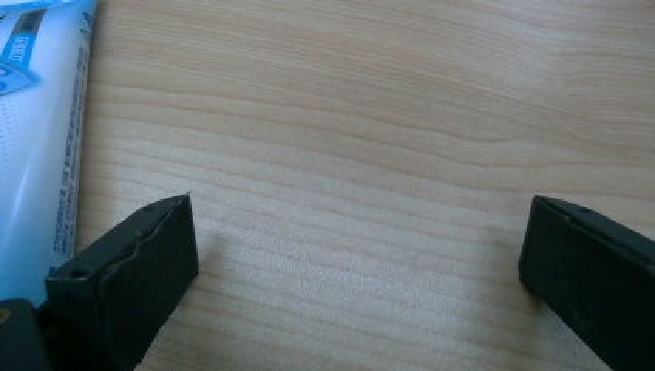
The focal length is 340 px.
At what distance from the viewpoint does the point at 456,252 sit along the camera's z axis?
100mm

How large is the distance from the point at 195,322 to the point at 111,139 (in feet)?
0.235

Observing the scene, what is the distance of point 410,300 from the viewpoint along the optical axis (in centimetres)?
9.4

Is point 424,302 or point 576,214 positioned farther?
point 424,302

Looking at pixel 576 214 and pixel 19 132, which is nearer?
pixel 576 214

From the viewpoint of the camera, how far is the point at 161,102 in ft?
0.410

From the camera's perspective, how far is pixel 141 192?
108 millimetres

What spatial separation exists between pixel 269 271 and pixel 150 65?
9.7 cm

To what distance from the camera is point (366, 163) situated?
11.3 centimetres

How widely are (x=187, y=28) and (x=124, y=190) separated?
0.077 metres

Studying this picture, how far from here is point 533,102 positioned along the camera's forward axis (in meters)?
0.125

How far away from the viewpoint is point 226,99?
12.5 cm

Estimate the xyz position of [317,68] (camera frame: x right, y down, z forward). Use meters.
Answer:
(-0.004, -0.046, 0.132)

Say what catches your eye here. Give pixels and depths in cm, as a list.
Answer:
- tube (37,139): 9.4 cm

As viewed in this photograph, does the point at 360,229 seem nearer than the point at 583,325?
No

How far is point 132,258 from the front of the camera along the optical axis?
60 mm

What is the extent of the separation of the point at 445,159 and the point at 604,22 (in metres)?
0.105

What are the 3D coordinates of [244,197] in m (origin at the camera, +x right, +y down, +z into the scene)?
(-0.026, 0.004, 0.108)
